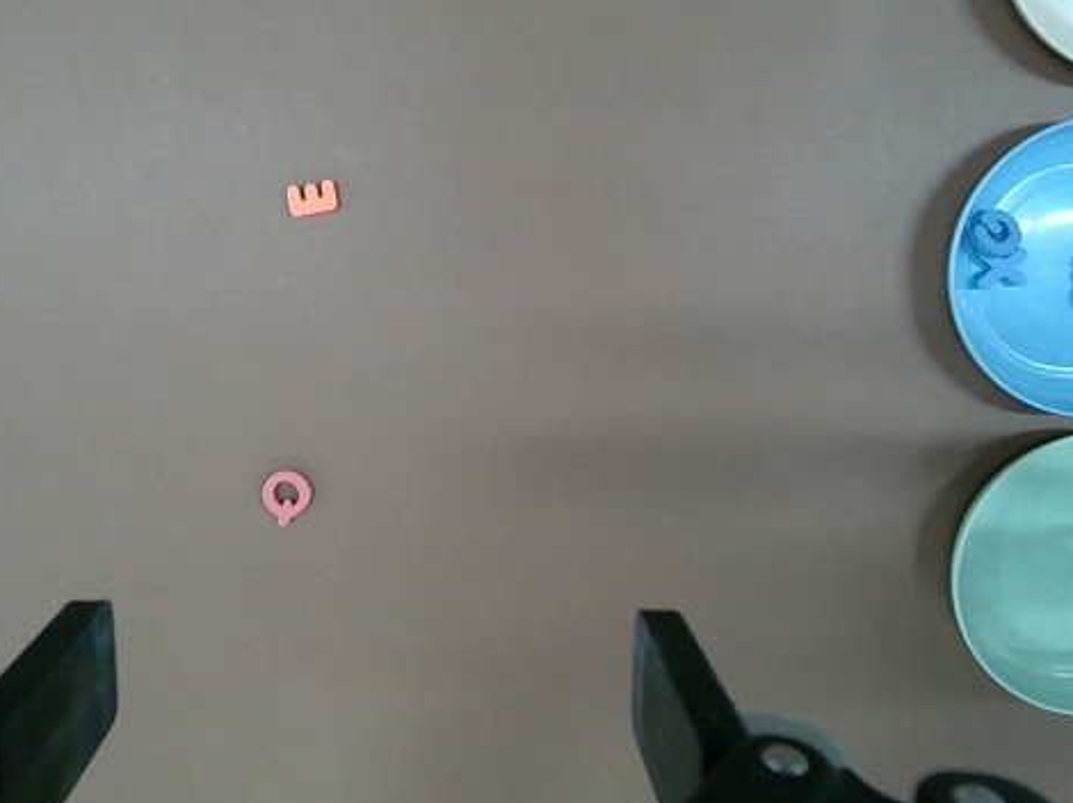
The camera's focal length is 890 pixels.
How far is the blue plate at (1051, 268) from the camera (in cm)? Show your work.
Real span ~ 18.7 cm
Opposite edges: (1051, 128), (1051, 411)
Apparent span = 411 - 128 = 283 px
Distance from the camera = focal length * real span / apparent span = 890 * 18.7 / 283 = 58.8 cm
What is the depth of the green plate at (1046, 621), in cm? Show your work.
Real span ~ 18.7 cm
Opposite edges: (1053, 443), (1053, 710)
Apparent span = 710 - 443 = 267 px
Distance from the camera = focal length * real span / apparent span = 890 * 18.7 / 267 = 62.3 cm
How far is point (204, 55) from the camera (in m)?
0.590
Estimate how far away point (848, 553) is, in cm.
61.6
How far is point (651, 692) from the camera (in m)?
0.138
